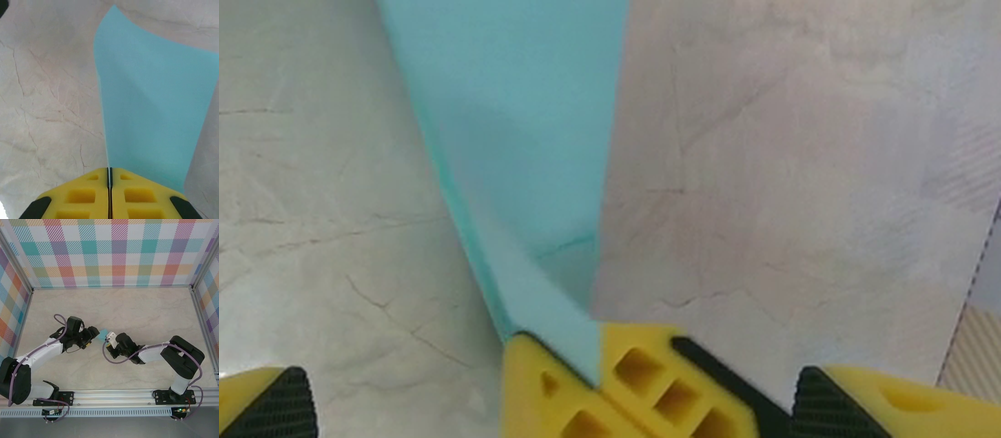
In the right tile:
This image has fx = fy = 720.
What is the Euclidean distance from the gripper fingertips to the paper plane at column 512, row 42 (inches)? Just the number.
4.7
